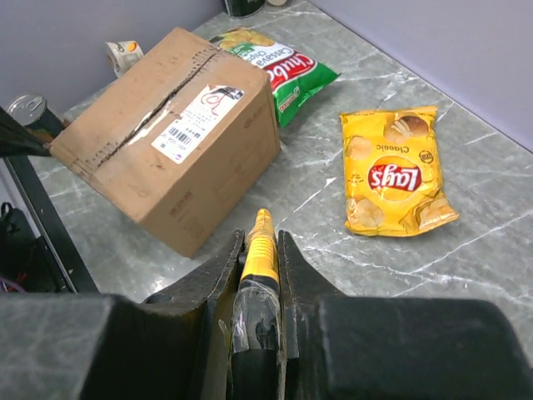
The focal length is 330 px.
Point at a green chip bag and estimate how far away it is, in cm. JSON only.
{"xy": [296, 75], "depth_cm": 56.5}
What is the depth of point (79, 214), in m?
0.598
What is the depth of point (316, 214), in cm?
54.9
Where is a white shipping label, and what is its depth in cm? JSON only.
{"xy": [181, 137], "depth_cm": 41.3}
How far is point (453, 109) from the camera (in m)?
0.604
